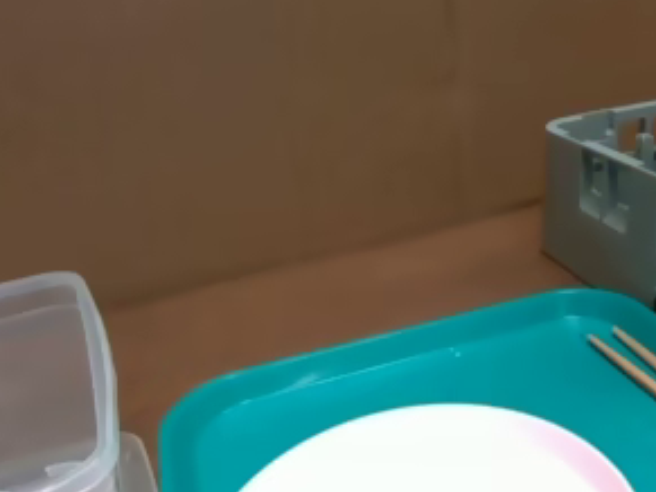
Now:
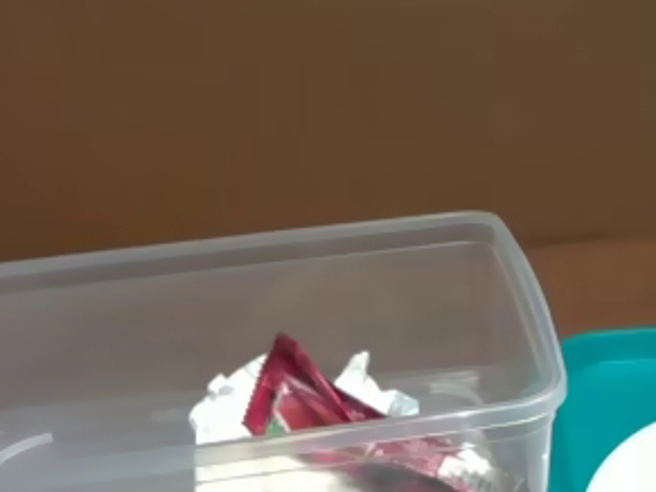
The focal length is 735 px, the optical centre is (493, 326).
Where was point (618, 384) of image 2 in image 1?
[260, 422]
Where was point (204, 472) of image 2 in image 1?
out of view
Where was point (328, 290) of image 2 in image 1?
out of view
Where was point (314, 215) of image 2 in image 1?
out of view
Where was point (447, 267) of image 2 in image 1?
[32, 337]
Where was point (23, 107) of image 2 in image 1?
out of view
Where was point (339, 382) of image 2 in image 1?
out of view
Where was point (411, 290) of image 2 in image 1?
out of view
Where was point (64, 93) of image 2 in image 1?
out of view
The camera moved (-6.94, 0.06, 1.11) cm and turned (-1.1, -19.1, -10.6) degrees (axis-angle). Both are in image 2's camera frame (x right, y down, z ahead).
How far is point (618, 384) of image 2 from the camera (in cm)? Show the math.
Same point in image 1: (260, 422)
Lens distortion: small
With the camera's turn undone = (260, 422) rotated by (1.1, 19.1, 10.6) degrees = (500, 383)
Shift in x = 500 − 618 = -118 px
Pixels from centre = 500 − 493 = 7 px
Depth = (focal length × move right − pixels from centre × move ahead) / shift = (735 × (-6.94) − 7 × 1.11) / (-118) = (-5100.9 − 7.77) / (-118) = -5108.67 / (-118) = 43.3 cm
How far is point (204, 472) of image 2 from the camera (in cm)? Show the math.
Same point in image 1: out of view, so can't triangulate
Depth ≈ 23.5 cm
